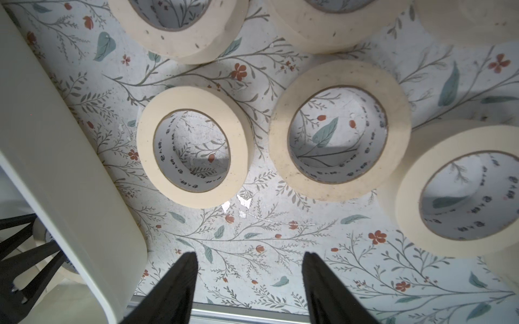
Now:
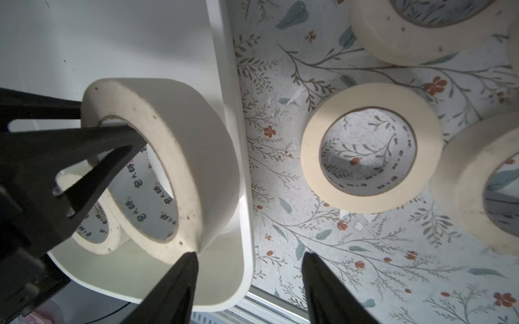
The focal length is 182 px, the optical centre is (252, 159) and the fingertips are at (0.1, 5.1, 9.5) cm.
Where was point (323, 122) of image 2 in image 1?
[147, 137]
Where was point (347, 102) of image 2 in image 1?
[155, 113]
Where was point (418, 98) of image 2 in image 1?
[203, 92]
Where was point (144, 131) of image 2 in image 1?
out of view
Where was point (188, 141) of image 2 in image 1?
out of view
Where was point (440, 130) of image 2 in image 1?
[238, 112]
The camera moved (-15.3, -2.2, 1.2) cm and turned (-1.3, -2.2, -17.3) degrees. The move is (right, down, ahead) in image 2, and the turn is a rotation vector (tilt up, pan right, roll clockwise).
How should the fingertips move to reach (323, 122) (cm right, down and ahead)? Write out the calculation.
Same point in image 1: (147, 137)
Lens distortion: small
With the camera's turn undone = (147, 137) rotated by (1.3, 2.2, 17.3) degrees = (167, 105)
Shift in x = 167 - 323 = -156 px
Pixels from centre = 167 - 252 = -85 px
Depth = (focal length * move right - pixels from centre * move ahead) / shift = (182 * (-15.3) - (-85) * 1.2) / (-156) = (-2784.6 - (-102)) / (-156) = -2682.6 / (-156) = 17.2 cm
Right of the camera ≈ 6.7 cm
Down from the camera ≈ -3.2 cm
Offset = (right, down, depth) - fingertips = (6.7, -3.2, 17.2) - (0.1, 5.1, 9.5) = (6.6, -8.3, 7.7) cm
Between the fingers? no
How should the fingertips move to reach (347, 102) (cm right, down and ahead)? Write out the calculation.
Same point in image 1: (155, 113)
Lens distortion: small
With the camera's turn undone = (155, 113) rotated by (1.3, 2.2, 17.3) degrees = (181, 84)
Shift in x = 181 - 347 = -166 px
Pixels from centre = 181 - 252 = -71 px
Depth = (focal length * move right - pixels from centre * move ahead) / shift = (182 * (-15.3) - (-71) * 1.2) / (-166) = (-2784.6 - (-85.2)) / (-166) = -2699.4 / (-166) = 16.3 cm
Right of the camera ≈ 8.6 cm
Down from the camera ≈ -4.8 cm
Offset = (right, down, depth) - fingertips = (8.6, -4.8, 16.3) - (0.1, 5.1, 9.5) = (8.5, -9.9, 6.8) cm
Between the fingers? no
